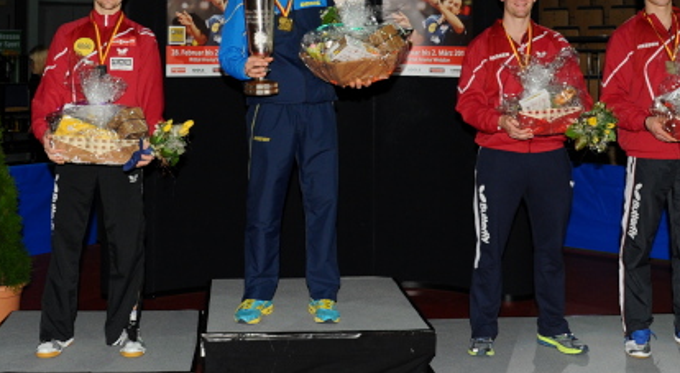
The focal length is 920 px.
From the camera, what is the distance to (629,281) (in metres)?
4.27

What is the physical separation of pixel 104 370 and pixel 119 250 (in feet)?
1.67

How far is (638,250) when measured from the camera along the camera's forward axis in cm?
422

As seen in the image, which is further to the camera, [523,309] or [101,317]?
[523,309]

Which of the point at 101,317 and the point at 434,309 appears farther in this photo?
the point at 434,309

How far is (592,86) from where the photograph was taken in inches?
383

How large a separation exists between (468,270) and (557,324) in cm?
168

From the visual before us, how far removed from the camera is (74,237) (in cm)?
398

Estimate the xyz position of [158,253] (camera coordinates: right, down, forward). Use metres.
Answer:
(-1.12, 0.42, 5.72)

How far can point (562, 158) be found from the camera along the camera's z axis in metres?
4.12

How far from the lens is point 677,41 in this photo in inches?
163

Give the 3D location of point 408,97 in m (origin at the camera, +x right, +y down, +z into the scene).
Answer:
(0.44, -0.57, 5.93)

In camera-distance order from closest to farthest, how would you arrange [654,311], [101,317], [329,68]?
[329,68]
[101,317]
[654,311]

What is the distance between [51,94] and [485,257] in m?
2.03

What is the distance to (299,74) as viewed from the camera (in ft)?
12.9

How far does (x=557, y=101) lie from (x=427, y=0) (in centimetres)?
203

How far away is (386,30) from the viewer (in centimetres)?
385

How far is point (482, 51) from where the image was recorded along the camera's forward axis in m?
4.18

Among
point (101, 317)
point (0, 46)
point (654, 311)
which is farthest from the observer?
point (0, 46)

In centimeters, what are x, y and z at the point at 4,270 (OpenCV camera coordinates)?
(-183, 46, 505)

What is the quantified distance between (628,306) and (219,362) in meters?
1.88

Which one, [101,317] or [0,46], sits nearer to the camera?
[101,317]

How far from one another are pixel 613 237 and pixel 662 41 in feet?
11.1
